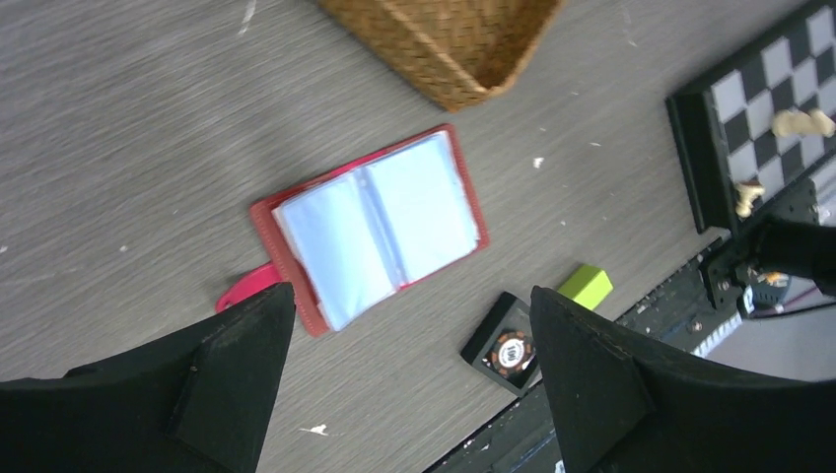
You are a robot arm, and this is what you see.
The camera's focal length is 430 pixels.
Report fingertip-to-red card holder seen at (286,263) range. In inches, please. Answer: 6.4
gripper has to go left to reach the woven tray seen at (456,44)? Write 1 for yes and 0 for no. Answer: 0
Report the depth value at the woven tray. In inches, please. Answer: 12.3
